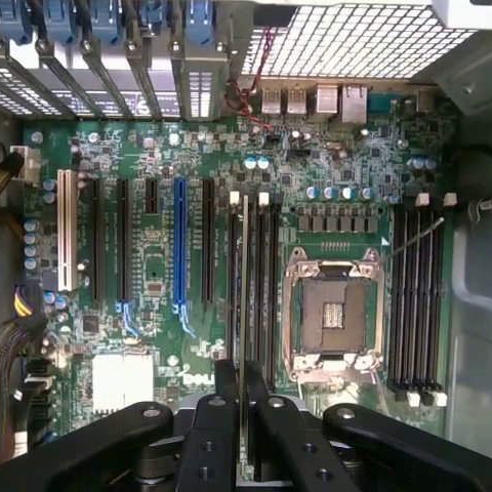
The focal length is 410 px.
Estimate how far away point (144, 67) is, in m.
0.199
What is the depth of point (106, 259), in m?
0.300
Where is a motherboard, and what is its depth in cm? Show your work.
Position in the image: (192, 245)
Endpoints: (25, 263), (450, 262)
Span in pixels = √((450 − 25)² + (263 − 262)²) = 425 px
Physical span ≈ 31.7 cm
Depth = focal length × physical span / span in pixels = 410 × 31.7 / 425 = 30.6 cm
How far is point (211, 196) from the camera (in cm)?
28.8
